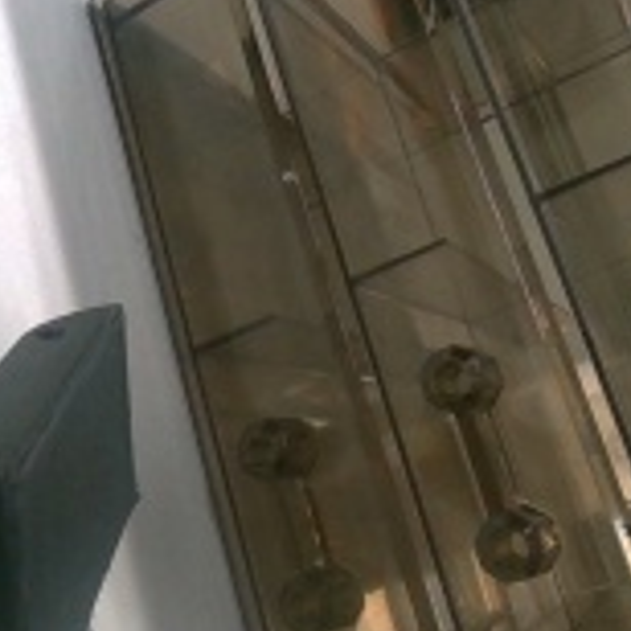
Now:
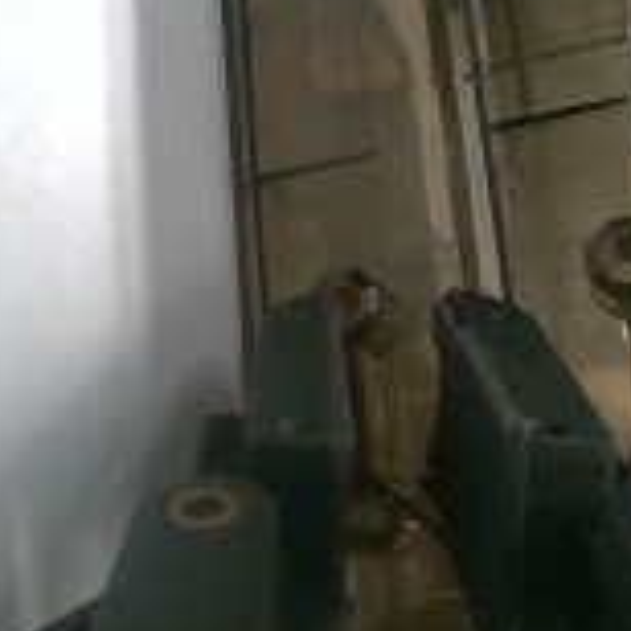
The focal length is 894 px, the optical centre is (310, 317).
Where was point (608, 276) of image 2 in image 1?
[442, 391]
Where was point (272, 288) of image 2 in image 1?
[223, 433]
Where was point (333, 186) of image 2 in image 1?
[251, 345]
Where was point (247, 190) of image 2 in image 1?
[191, 359]
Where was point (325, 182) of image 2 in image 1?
[245, 343]
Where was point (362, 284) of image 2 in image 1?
[277, 426]
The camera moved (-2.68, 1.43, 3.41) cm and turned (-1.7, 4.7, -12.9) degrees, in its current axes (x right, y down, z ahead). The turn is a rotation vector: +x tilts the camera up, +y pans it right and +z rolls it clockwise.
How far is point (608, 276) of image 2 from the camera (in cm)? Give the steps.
In image 1: (442, 391)
Lens distortion: small
With the camera's turn undone = (442, 391) rotated by (1.7, -4.7, 12.9) degrees = (352, 383)
Disparity in x = 352 - 608 = -256 px
Pixels from centre = 352 - 310 = 42 px
Depth = (focal length × move right - pixels from centre × move ahead) / disparity = (894 × (-2.68) - 42 × 3.41) / (-256) = (-2395.92 - 143.22) / (-256) = -2539.14 / (-256) = 9.9 cm
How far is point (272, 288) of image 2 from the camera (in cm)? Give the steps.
In image 1: (223, 433)
Lens distortion: small
With the camera's turn undone = (223, 433) rotated by (1.7, -4.7, 12.9) degrees = (128, 377)
Disparity in x = 128 - 272 = -144 px
Pixels from centre = 128 - 310 = -182 px
Depth = (focal length × move right - pixels from centre × move ahead) / disparity = (894 × (-2.68) - (-182) × 3.41) / (-144) = (-2395.92 - (-620.62)) / (-144) = -1775.3 / (-144) = 12.3 cm
